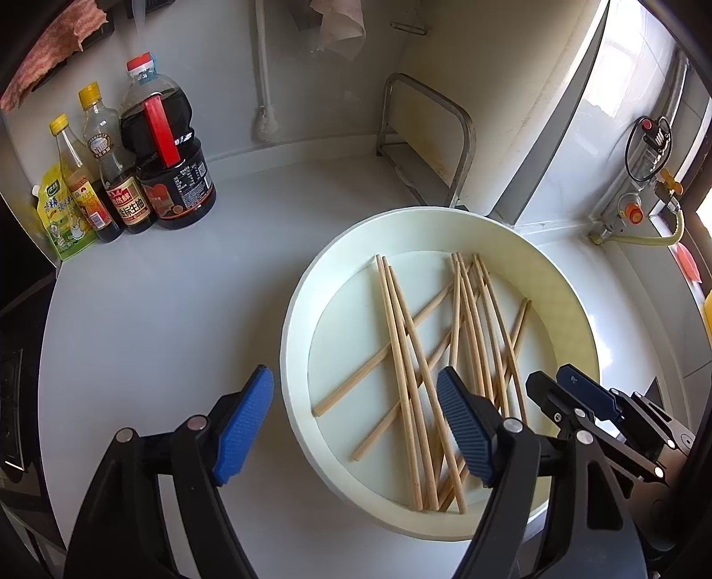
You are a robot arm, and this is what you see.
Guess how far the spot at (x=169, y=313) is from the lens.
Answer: approximately 26.6 centimetres
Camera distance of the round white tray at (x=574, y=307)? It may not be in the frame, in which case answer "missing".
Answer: approximately 21.6 centimetres
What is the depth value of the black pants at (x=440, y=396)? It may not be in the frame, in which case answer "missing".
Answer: missing
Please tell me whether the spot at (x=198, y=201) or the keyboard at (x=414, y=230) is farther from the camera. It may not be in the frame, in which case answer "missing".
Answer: missing
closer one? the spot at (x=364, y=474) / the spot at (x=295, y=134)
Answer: the spot at (x=364, y=474)
